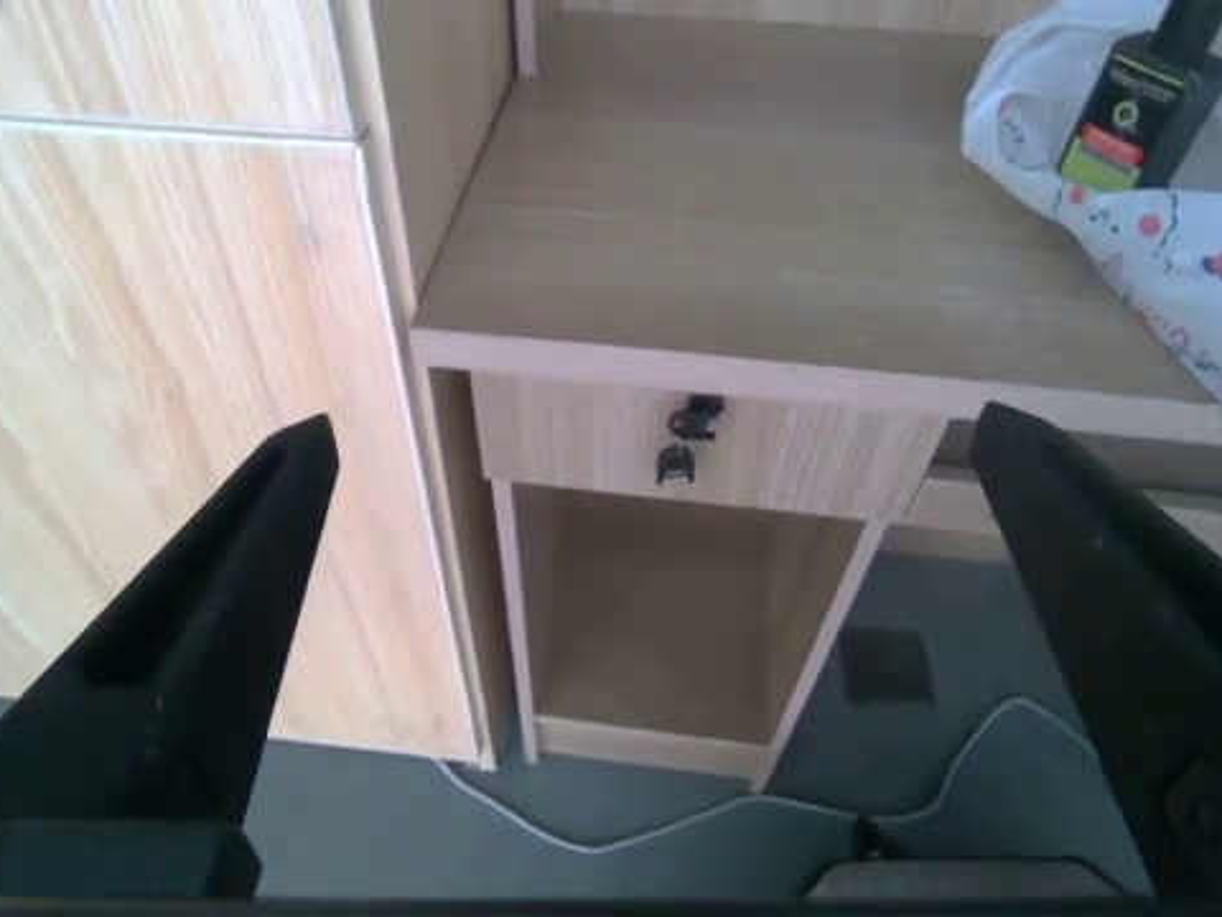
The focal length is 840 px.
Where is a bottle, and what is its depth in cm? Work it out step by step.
Location: (1164, 77)
Opposite edges: (1103, 66), (1206, 118)
Apparent size = sqrt((1206 - 1103)**2 + (118 - 66)**2) = 115 px
Actual size ~ 6.7 cm
Depth = focal length * actual size / apparent size = 840 * 6.7 / 115 = 48.9 cm
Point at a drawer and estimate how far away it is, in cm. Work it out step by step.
Location: (823, 459)
Opposite edges: (480, 429), (926, 469)
Apparent size = sqrt((926 - 480)**2 + (469 - 429)**2) = 448 px
Actual size ~ 28.9 cm
Depth = focal length * actual size / apparent size = 840 * 28.9 / 448 = 54.2 cm
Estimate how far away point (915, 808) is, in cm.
100.3
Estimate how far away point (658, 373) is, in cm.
47.4
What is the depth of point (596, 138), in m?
0.617
